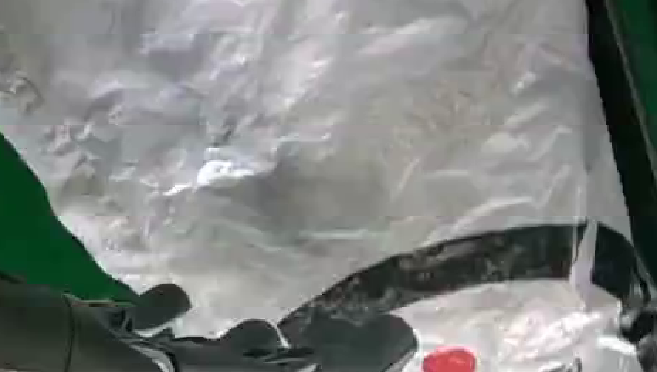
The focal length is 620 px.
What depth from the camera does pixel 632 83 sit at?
0.700ft

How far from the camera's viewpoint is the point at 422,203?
7.56 inches

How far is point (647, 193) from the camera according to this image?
0.781 feet

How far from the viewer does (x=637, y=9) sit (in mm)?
199
